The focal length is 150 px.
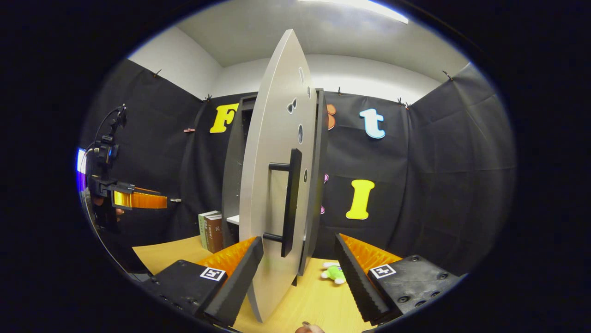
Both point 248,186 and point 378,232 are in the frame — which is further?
point 378,232

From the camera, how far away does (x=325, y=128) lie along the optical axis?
608 mm

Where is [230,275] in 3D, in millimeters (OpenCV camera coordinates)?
(-45, 82, 69)

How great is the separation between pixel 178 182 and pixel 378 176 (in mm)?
1677

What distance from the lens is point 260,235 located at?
0.169m

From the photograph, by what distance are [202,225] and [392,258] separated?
3.159 ft

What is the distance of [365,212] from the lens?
93.5cm

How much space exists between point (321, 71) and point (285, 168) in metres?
1.456

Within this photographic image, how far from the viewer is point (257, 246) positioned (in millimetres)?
127

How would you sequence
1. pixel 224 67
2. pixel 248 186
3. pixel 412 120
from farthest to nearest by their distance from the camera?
1. pixel 224 67
2. pixel 412 120
3. pixel 248 186

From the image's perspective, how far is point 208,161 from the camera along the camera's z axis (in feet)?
3.690

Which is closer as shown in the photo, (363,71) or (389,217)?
(389,217)

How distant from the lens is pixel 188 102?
1.027 m

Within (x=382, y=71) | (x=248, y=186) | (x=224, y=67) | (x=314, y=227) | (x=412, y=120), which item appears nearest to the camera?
(x=248, y=186)

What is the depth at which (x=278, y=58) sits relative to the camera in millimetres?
166

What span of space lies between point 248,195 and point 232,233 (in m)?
0.646

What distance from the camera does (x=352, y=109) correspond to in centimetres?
101.1

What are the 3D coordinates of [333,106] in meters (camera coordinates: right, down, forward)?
(0.287, -0.566, 1.034)

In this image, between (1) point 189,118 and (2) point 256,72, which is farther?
(2) point 256,72

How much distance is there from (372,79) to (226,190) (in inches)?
62.21

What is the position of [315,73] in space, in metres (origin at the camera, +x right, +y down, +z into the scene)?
(0.185, -1.056, 1.134)

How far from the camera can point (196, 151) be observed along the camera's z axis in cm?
114.1

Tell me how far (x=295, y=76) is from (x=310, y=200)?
15.96 inches
